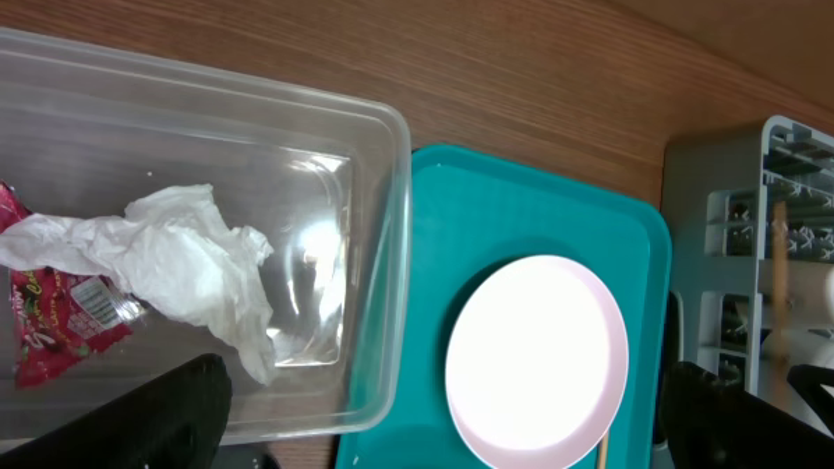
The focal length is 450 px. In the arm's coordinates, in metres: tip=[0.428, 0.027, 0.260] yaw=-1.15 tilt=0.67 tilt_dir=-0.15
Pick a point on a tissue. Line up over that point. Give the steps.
Tissue: at (169, 251)
Going straight down, the gripper lands at: (305, 293)
Error right in the image ≈ -0.082 m
Error up in the image ≈ 0.028 m
Image right, in the arm's axes = (cos(yaw), sin(yaw)) = (cos(-1.15), sin(-1.15)) = (0.408, -0.913)
Image up, in the arm's axes = (-sin(yaw), cos(yaw)) = (0.913, 0.408)
Move = error right * image right + error up * image up = -0.082 * (0.408, -0.913) + 0.028 * (0.913, 0.408) = (-0.008, 0.086) m
Target = tip + move = (0.428, 0.027) + (-0.008, 0.086) = (0.420, 0.113) m
Distance to move = sqrt((-0.008)^2 + 0.086^2) = 0.086 m
Lined up before moving (within 0.02 m)? 0.086 >= 0.02, so no
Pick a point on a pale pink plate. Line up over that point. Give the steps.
Pale pink plate: at (537, 355)
Going straight down, the gripper lands at: (305, 293)
Error right in the image ≈ 0.203 m
Error up in the image ≈ -0.058 m
Image right, in the arm's axes = (cos(yaw), sin(yaw)) = (cos(-1.15), sin(-1.15)) = (0.408, -0.913)
Image up, in the arm's axes = (-sin(yaw), cos(yaw)) = (0.913, 0.408)
Move = error right * image right + error up * image up = 0.203 * (0.408, -0.913) + (-0.058) * (0.913, 0.408) = (0.030, -0.209) m
Target = tip + move = (0.428, 0.027) + (0.030, -0.209) = (0.458, -0.182) m
Distance to move = sqrt(0.030^2 + (-0.209)^2) = 0.211 m
Lined up before moving (within 0.02 m)? 0.211 >= 0.02, so no
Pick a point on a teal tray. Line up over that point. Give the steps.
Teal tray: at (499, 211)
Going straight down, the gripper lands at: (305, 293)
Error right in the image ≈ 0.164 m
Error up in the image ≈ 0.070 m
Image right, in the arm's axes = (cos(yaw), sin(yaw)) = (cos(-1.15), sin(-1.15)) = (0.408, -0.913)
Image up, in the arm's axes = (-sin(yaw), cos(yaw)) = (0.913, 0.408)
Move = error right * image right + error up * image up = 0.164 * (0.408, -0.913) + 0.070 * (0.913, 0.408) = (0.131, -0.121) m
Target = tip + move = (0.428, 0.027) + (0.131, -0.121) = (0.559, -0.094) m
Distance to move = sqrt(0.131^2 + (-0.121)^2) = 0.178 m
Lined up before moving (within 0.02 m)? 0.178 >= 0.02, so no
